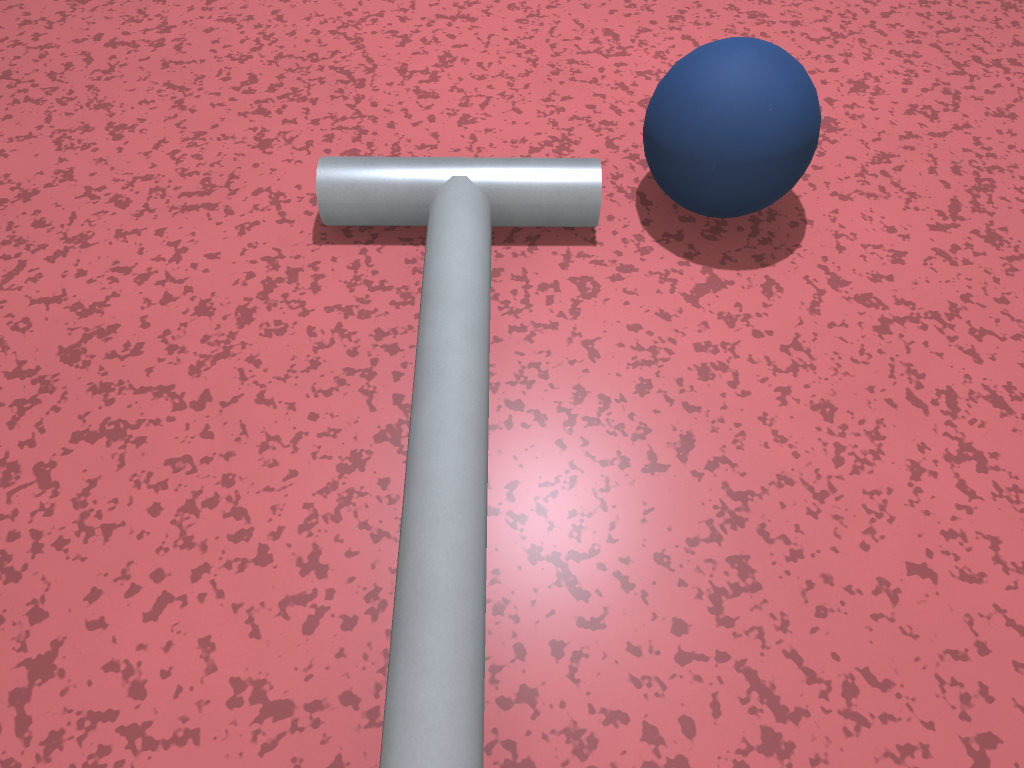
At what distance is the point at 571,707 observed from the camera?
0.198 meters

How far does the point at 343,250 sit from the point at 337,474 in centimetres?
10.2

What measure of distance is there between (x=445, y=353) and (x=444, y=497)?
51 mm

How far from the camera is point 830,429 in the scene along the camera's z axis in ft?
0.822

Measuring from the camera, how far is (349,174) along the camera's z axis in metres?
0.285

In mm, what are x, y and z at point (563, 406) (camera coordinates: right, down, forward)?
(18, 8, 255)

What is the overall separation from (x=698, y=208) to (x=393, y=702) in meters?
0.209

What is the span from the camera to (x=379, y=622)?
0.692ft

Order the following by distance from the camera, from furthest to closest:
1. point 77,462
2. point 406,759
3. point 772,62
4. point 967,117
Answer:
point 967,117
point 772,62
point 77,462
point 406,759

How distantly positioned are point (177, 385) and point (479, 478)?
0.118 metres

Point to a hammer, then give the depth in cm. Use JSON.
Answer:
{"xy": [448, 420], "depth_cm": 22.1}

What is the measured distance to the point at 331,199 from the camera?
0.938 ft

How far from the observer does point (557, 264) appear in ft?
0.964

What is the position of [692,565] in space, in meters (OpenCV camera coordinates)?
(0.054, 0.054, 0.222)

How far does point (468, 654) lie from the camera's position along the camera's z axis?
185 mm

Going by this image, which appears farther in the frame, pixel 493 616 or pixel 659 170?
pixel 659 170

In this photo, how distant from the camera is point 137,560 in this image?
0.221 meters

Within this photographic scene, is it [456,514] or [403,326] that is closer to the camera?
[456,514]
